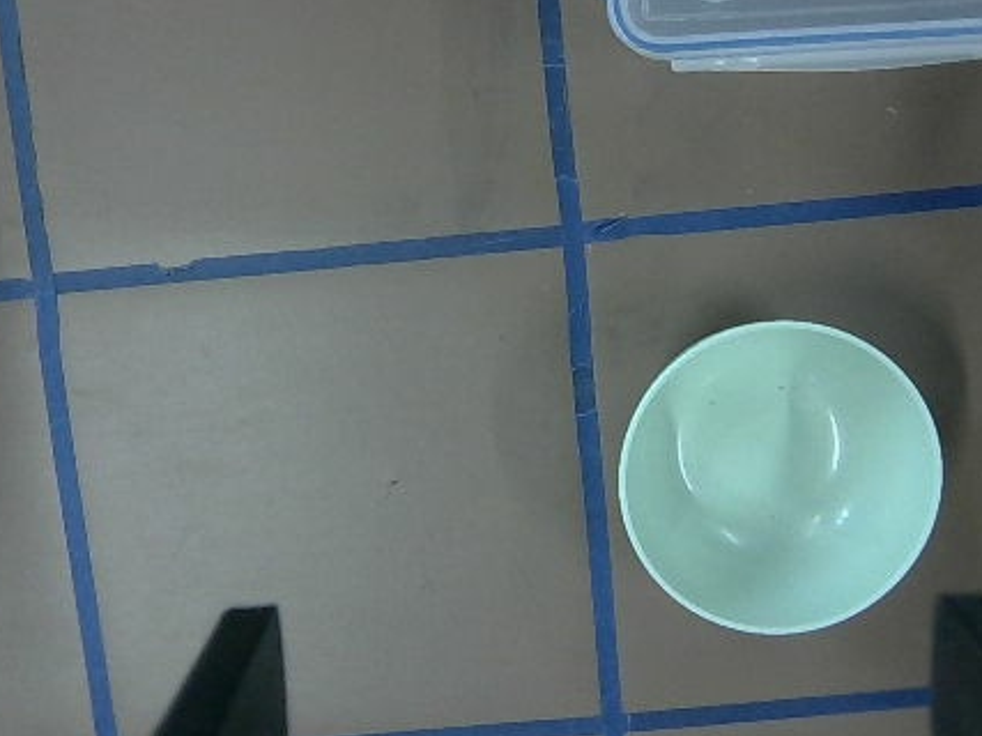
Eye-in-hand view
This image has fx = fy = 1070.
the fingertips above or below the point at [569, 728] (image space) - above
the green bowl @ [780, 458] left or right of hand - right
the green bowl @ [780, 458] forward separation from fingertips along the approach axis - 33.2 cm
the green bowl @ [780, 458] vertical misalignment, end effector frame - down 8.2 cm
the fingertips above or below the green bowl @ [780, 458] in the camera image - below
